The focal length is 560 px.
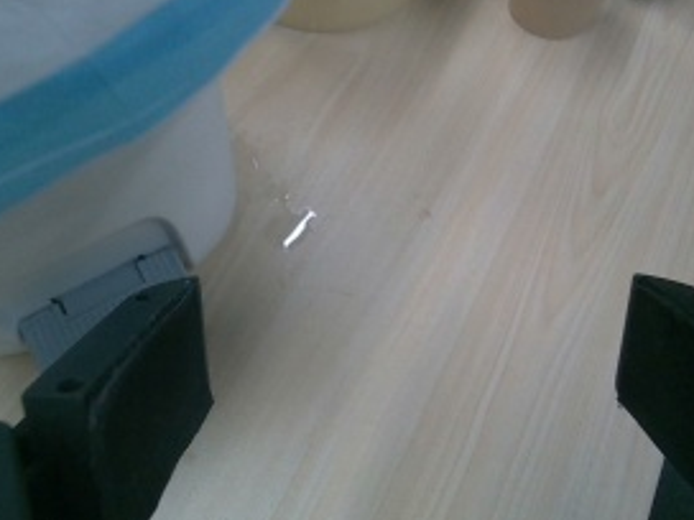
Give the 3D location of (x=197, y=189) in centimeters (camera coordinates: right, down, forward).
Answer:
(-6.0, -2.8, 22.7)

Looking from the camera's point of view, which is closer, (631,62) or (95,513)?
(95,513)

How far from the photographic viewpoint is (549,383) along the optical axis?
260 mm

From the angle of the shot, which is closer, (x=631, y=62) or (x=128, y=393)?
(x=128, y=393)

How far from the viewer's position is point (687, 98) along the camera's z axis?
0.340m

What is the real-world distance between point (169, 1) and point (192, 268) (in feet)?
0.608

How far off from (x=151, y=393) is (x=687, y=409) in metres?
0.077

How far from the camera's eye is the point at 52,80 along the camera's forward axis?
9.8 centimetres

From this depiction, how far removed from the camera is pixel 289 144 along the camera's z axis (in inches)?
12.06

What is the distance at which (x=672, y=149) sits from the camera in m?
0.322

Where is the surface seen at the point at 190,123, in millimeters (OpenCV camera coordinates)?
(-55, -48, 197)

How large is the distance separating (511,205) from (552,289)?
0.051 metres

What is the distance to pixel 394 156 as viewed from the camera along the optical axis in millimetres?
308

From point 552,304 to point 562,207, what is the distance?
0.191 ft

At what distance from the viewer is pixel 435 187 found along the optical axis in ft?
0.987

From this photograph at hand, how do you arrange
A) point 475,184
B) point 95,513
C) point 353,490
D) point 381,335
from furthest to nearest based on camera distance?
point 475,184, point 381,335, point 353,490, point 95,513

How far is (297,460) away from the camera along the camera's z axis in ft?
0.784

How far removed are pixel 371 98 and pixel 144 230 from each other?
162 millimetres

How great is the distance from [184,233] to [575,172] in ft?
0.703

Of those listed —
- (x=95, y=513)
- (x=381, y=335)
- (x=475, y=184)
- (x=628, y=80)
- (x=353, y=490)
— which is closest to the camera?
(x=95, y=513)

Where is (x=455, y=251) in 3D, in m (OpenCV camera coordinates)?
(0.056, -0.004, 0.286)

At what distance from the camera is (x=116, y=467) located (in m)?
0.064
